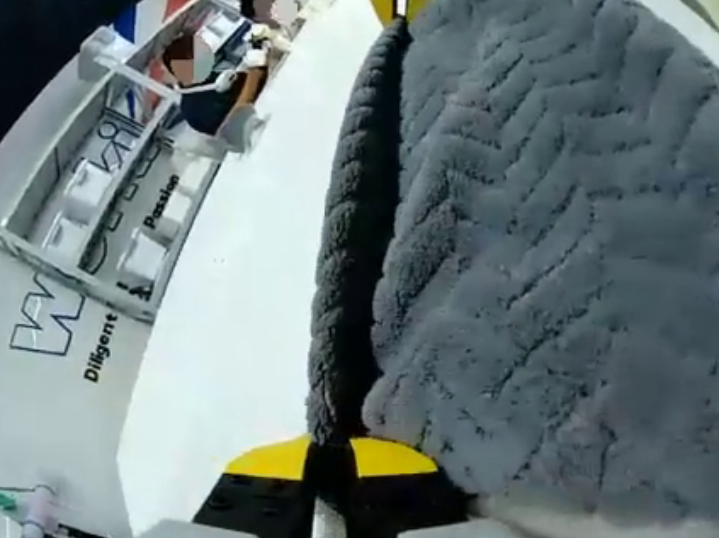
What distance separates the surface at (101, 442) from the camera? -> roughly 69.5 in
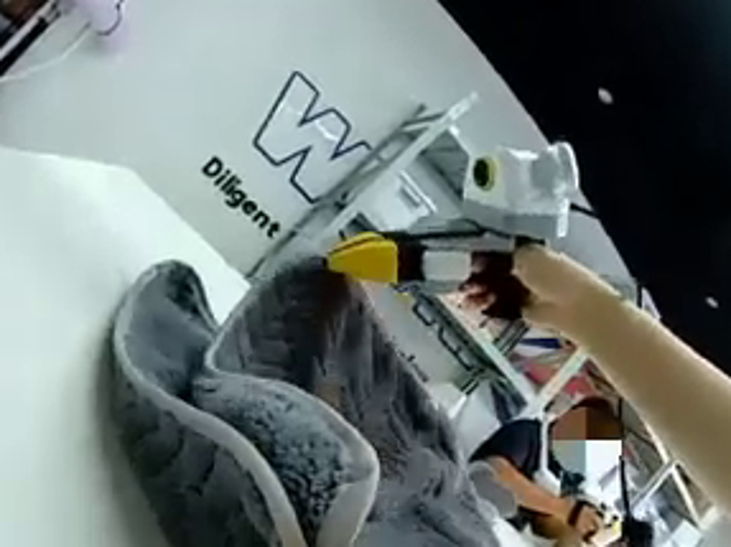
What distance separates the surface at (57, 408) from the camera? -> roughly 6.2 in
